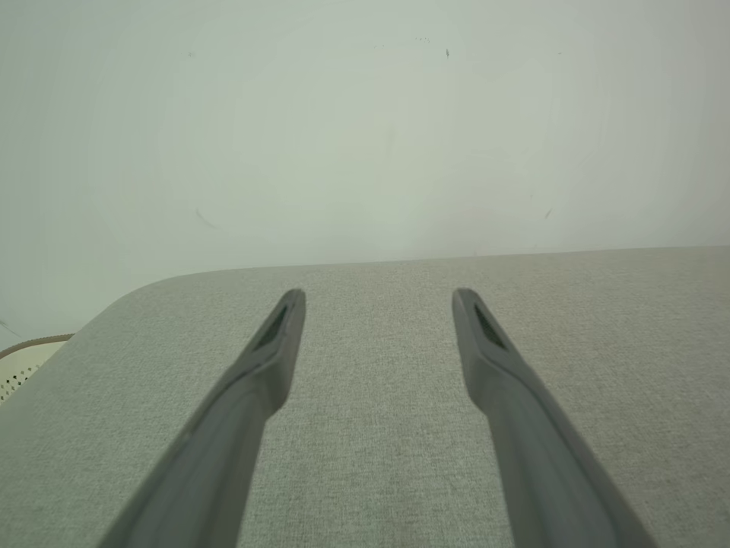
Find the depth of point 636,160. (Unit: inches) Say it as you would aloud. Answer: Twenty-two inches.
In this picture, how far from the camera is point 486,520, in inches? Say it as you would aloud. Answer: Seven inches.
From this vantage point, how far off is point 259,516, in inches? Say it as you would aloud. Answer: Eight inches.
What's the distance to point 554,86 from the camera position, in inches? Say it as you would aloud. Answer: Twenty inches.
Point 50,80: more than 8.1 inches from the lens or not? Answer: Yes.
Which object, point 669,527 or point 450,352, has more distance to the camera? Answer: Point 450,352.
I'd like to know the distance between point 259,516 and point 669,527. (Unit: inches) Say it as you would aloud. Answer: Eight inches.
